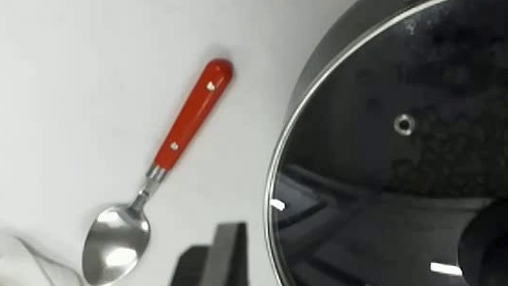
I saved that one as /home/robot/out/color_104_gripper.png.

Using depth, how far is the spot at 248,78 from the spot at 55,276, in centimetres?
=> 21.2 cm.
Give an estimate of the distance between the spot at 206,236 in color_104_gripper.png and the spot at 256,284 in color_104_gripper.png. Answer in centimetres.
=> 5.1 cm.
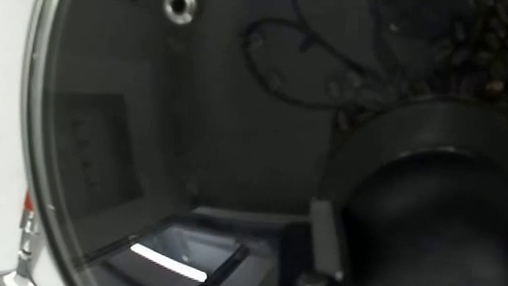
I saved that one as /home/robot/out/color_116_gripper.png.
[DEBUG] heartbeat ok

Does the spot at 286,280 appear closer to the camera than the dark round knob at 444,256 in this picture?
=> Yes.
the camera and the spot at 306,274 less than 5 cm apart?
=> No.
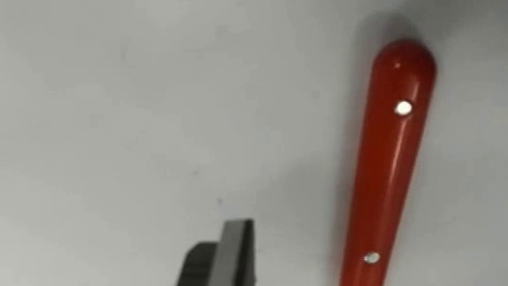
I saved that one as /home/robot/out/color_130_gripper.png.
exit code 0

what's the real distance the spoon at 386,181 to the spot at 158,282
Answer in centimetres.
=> 8.0 cm.
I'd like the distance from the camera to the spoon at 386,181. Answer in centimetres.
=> 20.3 cm.
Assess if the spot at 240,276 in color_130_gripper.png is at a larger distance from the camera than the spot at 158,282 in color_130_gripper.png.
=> No.
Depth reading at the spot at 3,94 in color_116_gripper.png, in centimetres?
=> 34.3 cm.
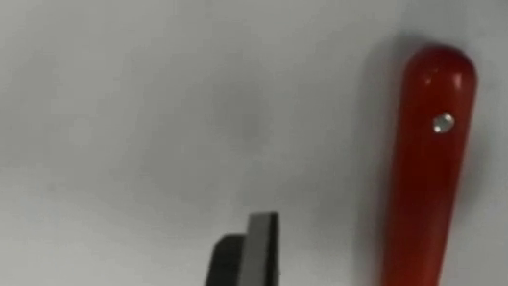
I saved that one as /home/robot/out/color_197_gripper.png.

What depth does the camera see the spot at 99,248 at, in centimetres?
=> 17.6 cm.
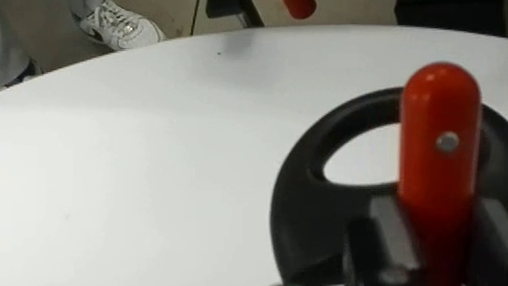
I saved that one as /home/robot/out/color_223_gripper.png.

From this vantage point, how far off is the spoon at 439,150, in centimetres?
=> 15.1 cm.
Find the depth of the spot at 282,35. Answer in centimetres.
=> 42.4 cm.
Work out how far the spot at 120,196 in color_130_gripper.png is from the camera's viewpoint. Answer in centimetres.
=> 21.3 cm.
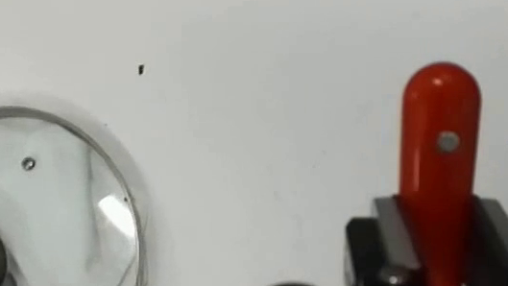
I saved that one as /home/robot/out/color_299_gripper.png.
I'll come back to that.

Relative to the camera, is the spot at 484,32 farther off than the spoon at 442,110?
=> Yes.
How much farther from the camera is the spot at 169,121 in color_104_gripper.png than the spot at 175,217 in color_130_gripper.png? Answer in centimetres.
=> 24.6 cm.
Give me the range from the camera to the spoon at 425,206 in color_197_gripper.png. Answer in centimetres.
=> 17.2 cm.
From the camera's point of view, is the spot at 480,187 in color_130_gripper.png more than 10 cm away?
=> Yes.
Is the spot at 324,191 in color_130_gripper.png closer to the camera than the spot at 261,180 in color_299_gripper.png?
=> Yes.
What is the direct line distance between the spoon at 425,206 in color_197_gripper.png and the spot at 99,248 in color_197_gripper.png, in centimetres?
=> 8.1 cm.
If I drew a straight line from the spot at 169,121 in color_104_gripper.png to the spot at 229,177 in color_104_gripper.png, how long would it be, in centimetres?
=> 5.4 cm.
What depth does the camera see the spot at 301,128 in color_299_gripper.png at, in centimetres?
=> 47.8 cm.
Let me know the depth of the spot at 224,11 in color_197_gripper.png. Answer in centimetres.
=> 16.1 cm.
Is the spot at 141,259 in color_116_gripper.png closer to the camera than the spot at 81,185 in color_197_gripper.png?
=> No.
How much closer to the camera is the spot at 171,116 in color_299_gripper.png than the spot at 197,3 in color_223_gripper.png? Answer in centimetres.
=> 125.1 cm.
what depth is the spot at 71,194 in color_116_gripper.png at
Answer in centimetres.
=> 23.4 cm.
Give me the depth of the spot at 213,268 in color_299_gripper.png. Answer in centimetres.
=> 49.0 cm.
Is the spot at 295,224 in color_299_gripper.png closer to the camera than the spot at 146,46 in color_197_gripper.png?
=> No.
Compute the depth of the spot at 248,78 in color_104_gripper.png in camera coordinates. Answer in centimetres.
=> 44.1 cm.
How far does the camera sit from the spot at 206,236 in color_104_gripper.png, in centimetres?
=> 49.9 cm.
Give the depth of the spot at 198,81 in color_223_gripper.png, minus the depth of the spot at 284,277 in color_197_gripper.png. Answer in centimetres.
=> 24.5 cm.
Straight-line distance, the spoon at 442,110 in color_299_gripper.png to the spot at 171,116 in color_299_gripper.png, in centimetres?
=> 38.1 cm.
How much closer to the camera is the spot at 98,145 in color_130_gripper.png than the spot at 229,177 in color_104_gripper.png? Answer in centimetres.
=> 26.9 cm.
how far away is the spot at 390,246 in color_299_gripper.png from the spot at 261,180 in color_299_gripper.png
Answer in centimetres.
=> 34.1 cm.
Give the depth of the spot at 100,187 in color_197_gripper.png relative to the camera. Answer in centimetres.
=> 17.1 cm.
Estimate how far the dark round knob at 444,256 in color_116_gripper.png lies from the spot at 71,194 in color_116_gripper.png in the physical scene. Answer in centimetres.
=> 12.9 cm.
